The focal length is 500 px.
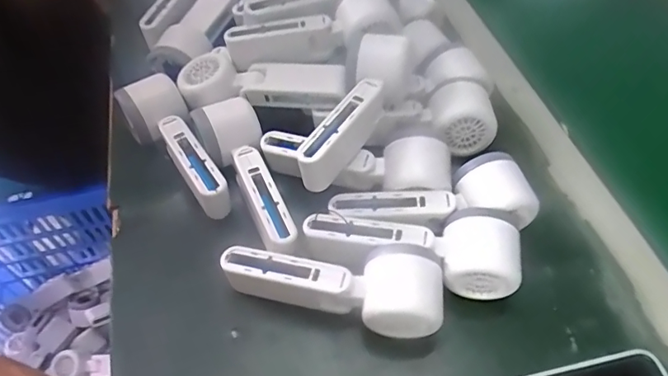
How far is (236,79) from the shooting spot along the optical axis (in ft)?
1.547

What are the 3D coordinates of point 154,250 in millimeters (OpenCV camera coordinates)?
(-154, 53, 430)

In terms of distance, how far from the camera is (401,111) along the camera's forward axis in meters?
0.459

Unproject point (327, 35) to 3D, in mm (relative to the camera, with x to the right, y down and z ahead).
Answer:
(-6, -145, 475)

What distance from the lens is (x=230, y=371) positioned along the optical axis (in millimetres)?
374

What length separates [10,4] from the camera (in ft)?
1.379

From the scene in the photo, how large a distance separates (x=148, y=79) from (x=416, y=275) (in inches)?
11.78

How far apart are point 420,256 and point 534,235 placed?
12.9 centimetres

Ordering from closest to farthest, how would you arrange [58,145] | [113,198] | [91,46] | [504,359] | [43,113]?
[504,359]
[113,198]
[91,46]
[43,113]
[58,145]

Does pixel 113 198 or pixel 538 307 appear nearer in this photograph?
pixel 538 307

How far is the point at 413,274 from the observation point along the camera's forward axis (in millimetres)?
344

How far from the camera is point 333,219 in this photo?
15.79 inches

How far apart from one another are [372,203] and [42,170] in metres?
0.622

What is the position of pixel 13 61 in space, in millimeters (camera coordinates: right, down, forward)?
(-351, -139, 550)

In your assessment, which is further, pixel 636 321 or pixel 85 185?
pixel 85 185

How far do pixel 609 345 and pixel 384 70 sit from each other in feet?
0.926

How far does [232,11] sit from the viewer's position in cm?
55.3

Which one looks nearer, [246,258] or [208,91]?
[246,258]

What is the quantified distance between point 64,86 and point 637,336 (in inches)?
25.63

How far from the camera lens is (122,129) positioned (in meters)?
0.476

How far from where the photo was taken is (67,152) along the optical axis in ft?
2.525

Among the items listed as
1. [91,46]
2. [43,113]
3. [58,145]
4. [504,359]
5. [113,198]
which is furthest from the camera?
[58,145]

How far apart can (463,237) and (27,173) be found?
28.06 inches
